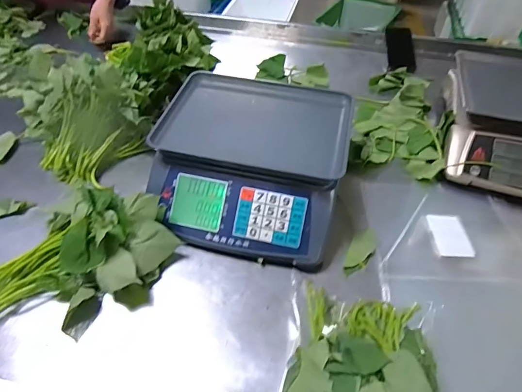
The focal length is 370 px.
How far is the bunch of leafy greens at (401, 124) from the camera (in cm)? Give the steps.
Edge pixels: (412, 73), (412, 177)
Physical span across the view ≈ 23.7 cm
Span in pixels = 177 - 73 = 104 px
Distance = focal length * physical span / span in pixels = 370 * 23.7 / 104 = 84.3 cm
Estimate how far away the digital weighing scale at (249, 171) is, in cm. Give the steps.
Edge pixels: (146, 138), (340, 181)
Physical span across the view ≈ 36.8 cm
Span in pixels = sqrt((340 - 146)^2 + (181 - 138)^2) = 199 px
Distance = focal length * physical span / span in pixels = 370 * 36.8 / 199 = 68.4 cm
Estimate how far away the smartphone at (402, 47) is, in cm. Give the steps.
Edge pixels: (404, 27), (408, 71)
Physical span across the view ≈ 12.6 cm
Span in pixels = sqrt((408 - 404)^2 + (71 - 27)^2) = 44 px
Distance = focal length * physical span / span in pixels = 370 * 12.6 / 44 = 106.0 cm
